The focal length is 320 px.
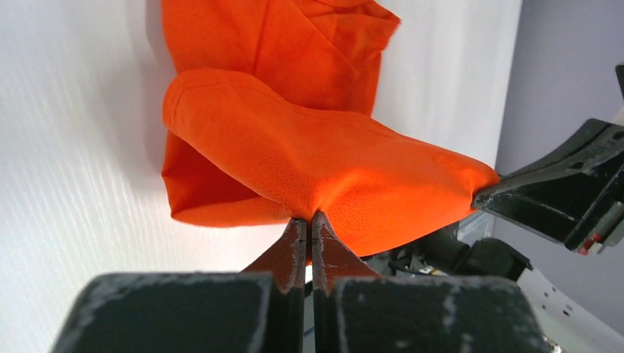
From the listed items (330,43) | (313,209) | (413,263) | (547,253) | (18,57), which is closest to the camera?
(313,209)

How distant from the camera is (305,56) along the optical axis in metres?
0.312

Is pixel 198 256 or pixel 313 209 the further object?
pixel 198 256

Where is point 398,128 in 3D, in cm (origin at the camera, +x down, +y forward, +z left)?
(-6.8, 44.6, -11.9)

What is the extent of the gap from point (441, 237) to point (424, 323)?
0.558m

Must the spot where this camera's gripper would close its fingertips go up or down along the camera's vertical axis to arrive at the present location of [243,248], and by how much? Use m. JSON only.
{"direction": "down", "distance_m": 0.056}

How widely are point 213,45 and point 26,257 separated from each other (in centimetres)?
20.3

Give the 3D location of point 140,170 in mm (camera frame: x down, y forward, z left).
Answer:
(-5, 249, 137)

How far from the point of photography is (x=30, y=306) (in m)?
0.225

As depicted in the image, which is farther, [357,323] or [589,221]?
[589,221]

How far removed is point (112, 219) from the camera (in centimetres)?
24.5

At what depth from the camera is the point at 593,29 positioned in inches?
21.63

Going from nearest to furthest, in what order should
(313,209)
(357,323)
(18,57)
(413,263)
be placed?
(357,323), (313,209), (18,57), (413,263)

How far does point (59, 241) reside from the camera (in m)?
0.226

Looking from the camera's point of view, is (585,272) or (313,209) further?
(585,272)

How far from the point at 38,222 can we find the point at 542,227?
38.5 cm

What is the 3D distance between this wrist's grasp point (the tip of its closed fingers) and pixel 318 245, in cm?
5.2

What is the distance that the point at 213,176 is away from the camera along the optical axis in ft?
0.873

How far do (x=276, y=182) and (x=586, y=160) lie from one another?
0.814ft

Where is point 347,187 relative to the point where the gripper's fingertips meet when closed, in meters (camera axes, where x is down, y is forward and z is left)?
(-0.014, 0.013, -0.019)

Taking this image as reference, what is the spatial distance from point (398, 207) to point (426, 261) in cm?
39.8

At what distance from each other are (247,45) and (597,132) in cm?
29.6

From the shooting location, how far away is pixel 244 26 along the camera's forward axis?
0.871 feet

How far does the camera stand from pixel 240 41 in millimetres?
268

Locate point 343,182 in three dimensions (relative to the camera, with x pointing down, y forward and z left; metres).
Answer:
(0.003, 0.158, -0.014)

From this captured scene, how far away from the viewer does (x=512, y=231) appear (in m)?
0.750

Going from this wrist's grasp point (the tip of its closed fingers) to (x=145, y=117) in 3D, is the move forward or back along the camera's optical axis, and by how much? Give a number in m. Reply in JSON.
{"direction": "forward", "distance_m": 0.093}
